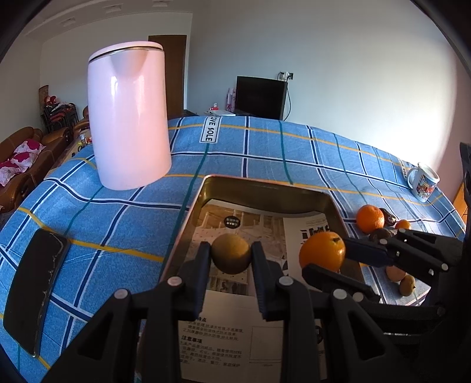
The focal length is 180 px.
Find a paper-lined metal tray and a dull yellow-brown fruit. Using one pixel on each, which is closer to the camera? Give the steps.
Paper-lined metal tray: pixel (265, 188), depth ~ 20.1 cm
Dull yellow-brown fruit: pixel (231, 257), depth ~ 10.3 cm
Depths: 10.3 < 20.1
Closer to the camera: dull yellow-brown fruit
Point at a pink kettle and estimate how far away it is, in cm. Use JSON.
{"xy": [129, 117], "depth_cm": 18.9}
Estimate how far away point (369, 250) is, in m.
0.101
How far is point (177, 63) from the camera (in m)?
3.060
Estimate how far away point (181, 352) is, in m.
0.092
